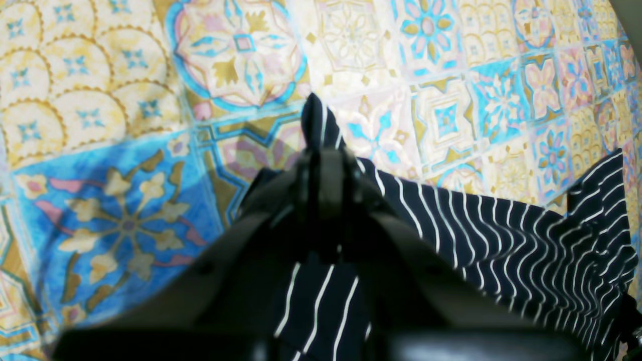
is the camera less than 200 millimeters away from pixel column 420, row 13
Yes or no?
no
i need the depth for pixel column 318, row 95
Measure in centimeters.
approximately 20.7 centimeters
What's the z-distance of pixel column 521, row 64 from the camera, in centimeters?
approximately 32.0 centimeters
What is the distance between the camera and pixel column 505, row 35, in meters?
approximately 0.306 meters
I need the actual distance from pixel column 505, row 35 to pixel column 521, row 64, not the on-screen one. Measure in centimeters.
approximately 4.1 centimeters
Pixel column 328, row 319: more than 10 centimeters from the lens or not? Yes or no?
yes
